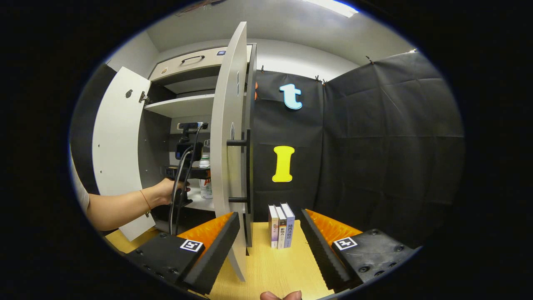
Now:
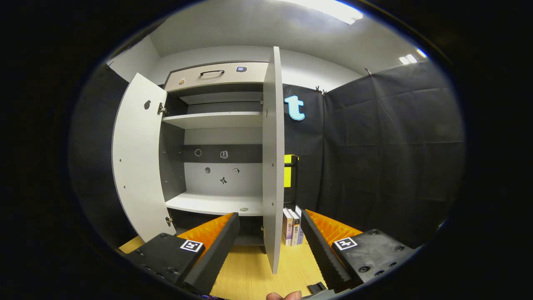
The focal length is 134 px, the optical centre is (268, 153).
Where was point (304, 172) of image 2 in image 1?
[300, 166]
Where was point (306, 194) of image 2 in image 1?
[302, 191]
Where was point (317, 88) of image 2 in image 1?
[317, 77]
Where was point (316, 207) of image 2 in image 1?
[314, 206]
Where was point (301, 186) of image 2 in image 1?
[296, 182]
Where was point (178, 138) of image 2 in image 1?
[162, 127]
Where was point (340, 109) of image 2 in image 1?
[341, 98]
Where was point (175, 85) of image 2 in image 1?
[158, 74]
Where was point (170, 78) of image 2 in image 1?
[156, 69]
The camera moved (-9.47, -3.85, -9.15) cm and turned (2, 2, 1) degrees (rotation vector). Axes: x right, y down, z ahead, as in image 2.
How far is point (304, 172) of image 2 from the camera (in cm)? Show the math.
Same point in image 1: (300, 166)
Lens distortion: small
Without the rotation = (300, 166) rotated by (-2, -2, -1) degrees = (295, 170)
Parallax in x = 295 − 304 = -9 px, too small to triangulate
Estimated depth ≈ 111.2 cm
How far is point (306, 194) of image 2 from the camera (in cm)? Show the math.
Same point in image 1: (302, 191)
Lens distortion: too large to triangulate
Estimated depth ≈ 111.2 cm
